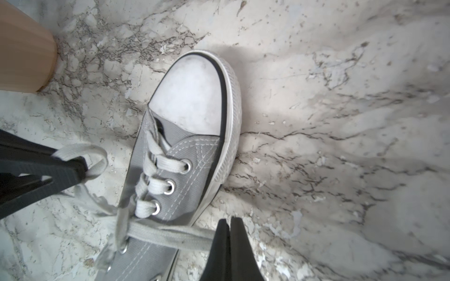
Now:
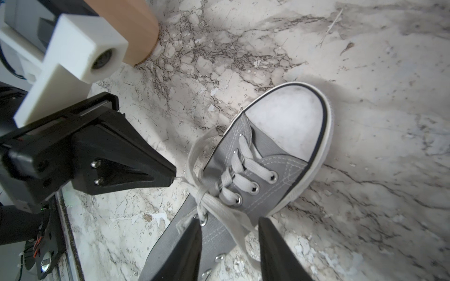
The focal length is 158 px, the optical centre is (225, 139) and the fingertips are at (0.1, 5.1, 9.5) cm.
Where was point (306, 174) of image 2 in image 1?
[223, 149]
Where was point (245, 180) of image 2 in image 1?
[157, 182]
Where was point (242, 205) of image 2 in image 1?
[161, 210]
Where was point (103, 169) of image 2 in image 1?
out of view
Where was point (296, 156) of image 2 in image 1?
[203, 133]
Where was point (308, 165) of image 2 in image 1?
[221, 138]
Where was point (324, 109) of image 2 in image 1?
[219, 72]
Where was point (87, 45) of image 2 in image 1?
out of view
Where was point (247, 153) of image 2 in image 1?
[155, 149]
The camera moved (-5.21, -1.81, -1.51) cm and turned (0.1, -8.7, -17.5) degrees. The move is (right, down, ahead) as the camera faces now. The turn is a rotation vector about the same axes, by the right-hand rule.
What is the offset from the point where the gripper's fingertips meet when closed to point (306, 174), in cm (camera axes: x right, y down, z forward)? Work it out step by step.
Same point in image 1: (223, 149)
Lens distortion: small
With the camera's turn undone = (223, 149) rotated by (-0.1, 8.7, 17.5) degrees = (244, 152)
Disparity in x = 244 - 306 = -62 px
Pixels from centre = 244 - 225 = 19 px
Depth = (focal length * move right - pixels from centre * move ahead) / disparity = (158 * (-5.21) - 19 * (-1.51)) / (-62) = (-823.18 - (-28.69)) / (-62) = -794.49 / (-62) = 12.8 cm
Right of the camera: about 6.5 cm
Down from the camera: about 2.6 cm
Offset = (right, down, depth) - fingertips = (6.5, 2.6, 12.8) - (0.1, 5.1, 9.5) = (6.4, -2.5, 3.3) cm
Between the fingers? no
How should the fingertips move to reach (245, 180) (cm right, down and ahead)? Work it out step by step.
Same point in image 1: (157, 182)
Lens distortion: small
With the camera's turn undone = (157, 182) rotated by (-0.1, 8.7, 17.5) degrees = (174, 162)
Disparity in x = 174 - 245 = -71 px
Pixels from centre = 174 - 225 = -51 px
Depth = (focal length * move right - pixels from centre * move ahead) / disparity = (158 * (-5.21) - (-51) * (-1.51)) / (-71) = (-823.18 - 77.01) / (-71) = -900.19 / (-71) = 12.7 cm
Right of the camera: about 1.6 cm
Down from the camera: about 3.1 cm
Offset = (right, down, depth) - fingertips = (1.6, 3.1, 12.7) - (0.1, 5.1, 9.5) = (1.5, -2.0, 3.2) cm
Between the fingers? no
